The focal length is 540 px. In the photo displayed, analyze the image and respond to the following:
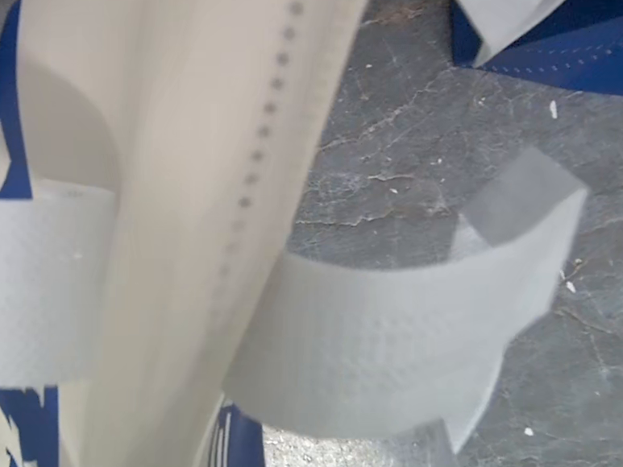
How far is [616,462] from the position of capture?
368 mm

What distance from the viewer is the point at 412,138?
0.329 metres

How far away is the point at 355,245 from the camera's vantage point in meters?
0.329

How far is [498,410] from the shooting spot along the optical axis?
353 mm

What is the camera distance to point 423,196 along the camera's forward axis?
334 millimetres

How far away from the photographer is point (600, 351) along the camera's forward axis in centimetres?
36.0

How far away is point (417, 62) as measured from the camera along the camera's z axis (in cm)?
32.6

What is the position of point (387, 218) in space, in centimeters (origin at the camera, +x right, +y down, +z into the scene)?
(3.7, -0.9, 33.1)

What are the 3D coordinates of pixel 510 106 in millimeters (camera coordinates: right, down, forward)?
(100, -66, 338)

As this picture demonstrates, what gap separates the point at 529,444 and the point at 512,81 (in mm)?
186

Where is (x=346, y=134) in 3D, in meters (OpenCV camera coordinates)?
(0.016, -0.053, 0.322)

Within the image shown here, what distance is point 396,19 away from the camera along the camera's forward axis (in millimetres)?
321

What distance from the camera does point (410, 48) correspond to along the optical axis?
32.4 centimetres
